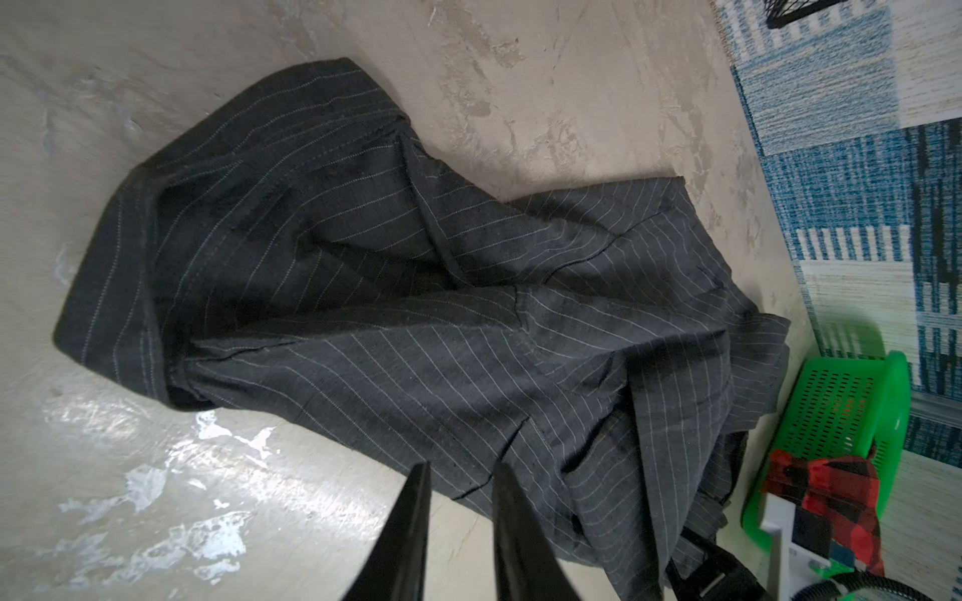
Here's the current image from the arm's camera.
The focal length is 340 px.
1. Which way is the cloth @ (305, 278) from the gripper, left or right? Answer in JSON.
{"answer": "left"}
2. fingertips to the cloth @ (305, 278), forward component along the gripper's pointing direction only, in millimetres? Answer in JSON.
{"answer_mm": 92}
